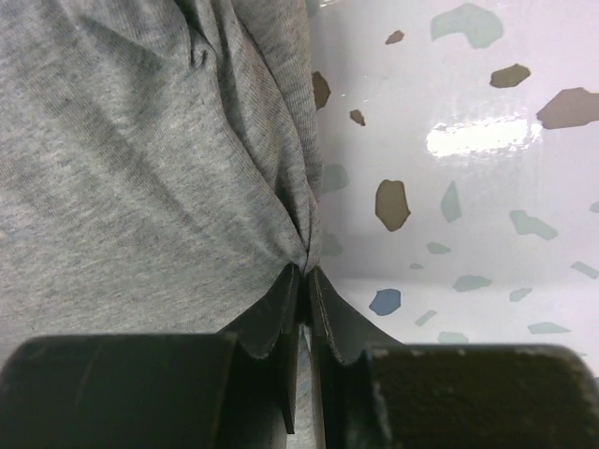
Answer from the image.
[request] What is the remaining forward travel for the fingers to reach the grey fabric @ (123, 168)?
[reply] 0.9 inches in the pointing direction.
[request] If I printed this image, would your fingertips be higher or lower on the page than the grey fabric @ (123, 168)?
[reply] In the image, the fingertips appear lower than the grey fabric @ (123, 168).
